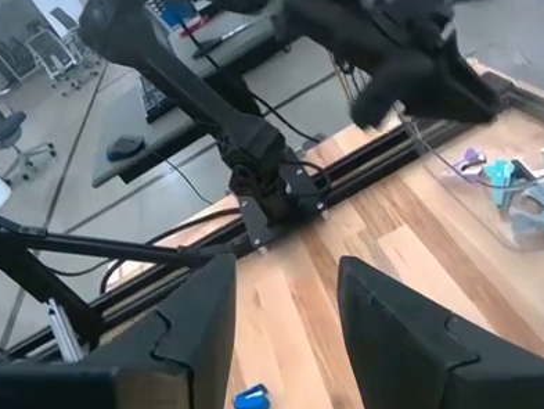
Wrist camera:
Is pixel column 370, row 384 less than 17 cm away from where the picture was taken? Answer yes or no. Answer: yes
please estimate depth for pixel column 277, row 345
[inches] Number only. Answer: 22
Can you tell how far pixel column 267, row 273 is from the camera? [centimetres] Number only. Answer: 65
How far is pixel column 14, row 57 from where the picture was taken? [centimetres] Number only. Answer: 448
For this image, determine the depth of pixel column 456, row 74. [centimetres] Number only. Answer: 40
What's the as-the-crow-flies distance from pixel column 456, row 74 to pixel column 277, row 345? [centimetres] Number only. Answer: 36
